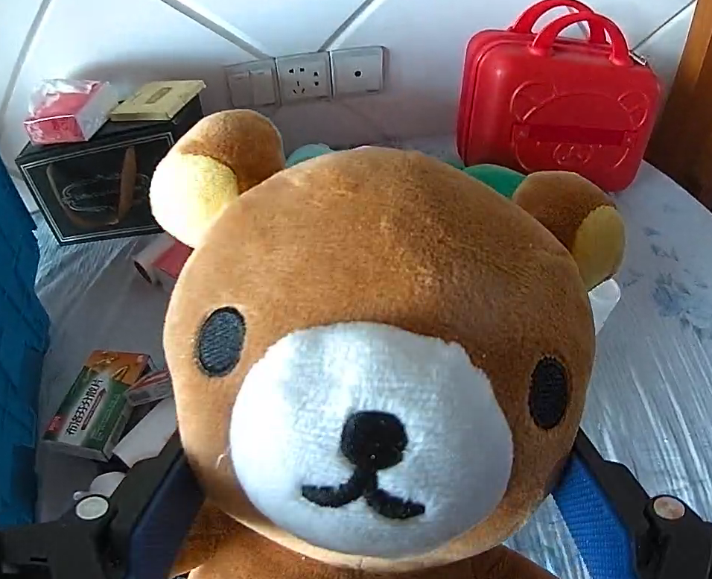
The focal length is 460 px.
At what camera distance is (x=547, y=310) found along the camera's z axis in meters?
0.085

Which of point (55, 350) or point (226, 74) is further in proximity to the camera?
point (226, 74)

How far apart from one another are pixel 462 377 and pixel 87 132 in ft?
1.925

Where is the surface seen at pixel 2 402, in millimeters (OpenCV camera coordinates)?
(-320, 101, 314)

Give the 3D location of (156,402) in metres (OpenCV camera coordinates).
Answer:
(-0.205, 0.115, 0.431)

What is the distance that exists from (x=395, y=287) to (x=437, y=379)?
17 mm

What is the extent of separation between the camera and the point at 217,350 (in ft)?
0.279

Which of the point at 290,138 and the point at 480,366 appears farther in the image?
the point at 290,138

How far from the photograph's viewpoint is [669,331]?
492 mm

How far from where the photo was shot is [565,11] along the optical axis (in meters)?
0.556

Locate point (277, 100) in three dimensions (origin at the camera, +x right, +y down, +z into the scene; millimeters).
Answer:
(-125, -295, 669)

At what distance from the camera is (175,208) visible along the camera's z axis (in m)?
0.105

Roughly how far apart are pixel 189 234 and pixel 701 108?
97.0cm

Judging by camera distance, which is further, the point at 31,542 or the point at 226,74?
the point at 226,74

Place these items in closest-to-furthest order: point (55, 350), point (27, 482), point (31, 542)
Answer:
point (31, 542)
point (27, 482)
point (55, 350)

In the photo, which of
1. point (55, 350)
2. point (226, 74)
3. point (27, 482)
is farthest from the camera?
point (226, 74)

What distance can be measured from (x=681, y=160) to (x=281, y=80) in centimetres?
81.4

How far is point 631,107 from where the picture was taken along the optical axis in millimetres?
519

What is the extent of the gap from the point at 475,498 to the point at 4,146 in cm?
87.5

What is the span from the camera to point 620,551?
0.062 metres

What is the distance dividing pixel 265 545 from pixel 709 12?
948 millimetres

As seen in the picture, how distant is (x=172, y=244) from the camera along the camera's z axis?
1.823 ft

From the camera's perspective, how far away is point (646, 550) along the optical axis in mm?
60
